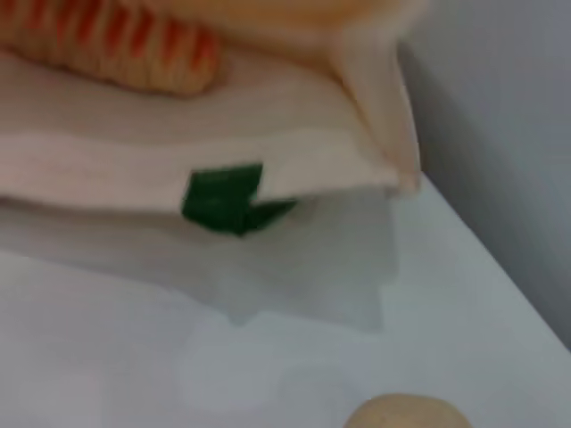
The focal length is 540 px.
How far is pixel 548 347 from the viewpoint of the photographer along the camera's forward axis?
1.155 feet
